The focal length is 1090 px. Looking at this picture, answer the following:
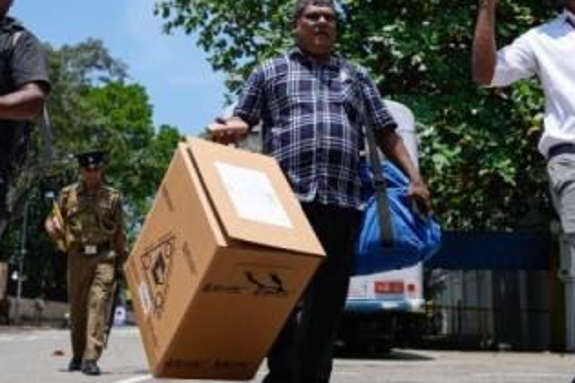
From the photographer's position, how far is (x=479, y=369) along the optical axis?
34.1 feet

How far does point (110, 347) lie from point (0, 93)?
12.2m

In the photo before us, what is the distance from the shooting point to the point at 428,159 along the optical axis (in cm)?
1665

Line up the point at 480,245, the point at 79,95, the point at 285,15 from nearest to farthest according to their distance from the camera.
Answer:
the point at 285,15 < the point at 480,245 < the point at 79,95

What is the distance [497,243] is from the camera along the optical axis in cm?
2121

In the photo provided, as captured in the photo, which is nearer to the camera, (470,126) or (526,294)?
(470,126)

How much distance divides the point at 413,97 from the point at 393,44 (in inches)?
40.1

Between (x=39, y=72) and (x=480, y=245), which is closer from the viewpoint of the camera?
(x=39, y=72)

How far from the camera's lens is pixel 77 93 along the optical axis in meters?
45.9

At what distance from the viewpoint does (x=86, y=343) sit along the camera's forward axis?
29.1 ft

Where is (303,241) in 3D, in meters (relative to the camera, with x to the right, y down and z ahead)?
(0.06, 0.19, 4.23)

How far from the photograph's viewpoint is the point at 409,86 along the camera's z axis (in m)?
17.3

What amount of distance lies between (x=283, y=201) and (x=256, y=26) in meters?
13.0

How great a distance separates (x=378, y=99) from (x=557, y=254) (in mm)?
17522

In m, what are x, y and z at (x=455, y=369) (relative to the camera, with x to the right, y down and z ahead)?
(1.58, 1.67, 10.37)

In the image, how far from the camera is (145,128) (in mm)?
54564

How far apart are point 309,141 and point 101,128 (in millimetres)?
40160

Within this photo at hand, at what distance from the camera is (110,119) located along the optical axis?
5112 centimetres

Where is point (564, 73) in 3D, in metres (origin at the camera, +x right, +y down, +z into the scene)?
(1.11, -0.47, 4.35)

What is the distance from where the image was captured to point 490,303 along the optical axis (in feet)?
91.8

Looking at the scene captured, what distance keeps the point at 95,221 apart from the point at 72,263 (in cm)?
41

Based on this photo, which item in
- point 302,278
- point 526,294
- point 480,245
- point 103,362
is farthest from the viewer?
point 526,294

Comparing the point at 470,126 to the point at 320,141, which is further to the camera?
the point at 470,126
